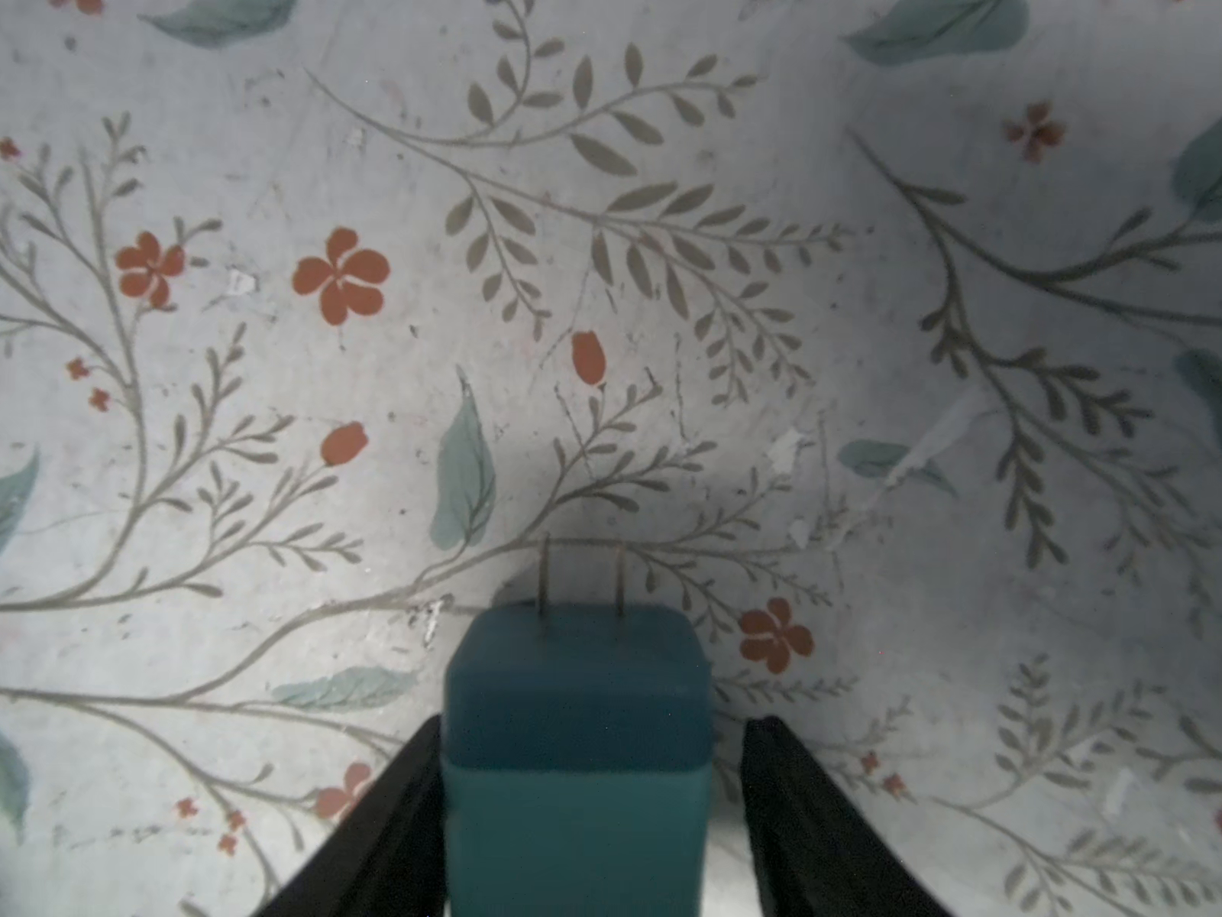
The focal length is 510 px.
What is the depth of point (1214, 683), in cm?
10.3
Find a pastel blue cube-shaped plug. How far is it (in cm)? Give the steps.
Location: (528, 775)
Edge pixels: (441, 761), (711, 761)
Size in pixels = 711 - 441 = 270 px
True size ~ 3.7 cm
Depth = focal length * true size / size in pixels = 510 * 3.7 / 270 = 7.0 cm
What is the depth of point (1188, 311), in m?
0.099
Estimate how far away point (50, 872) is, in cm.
10.2
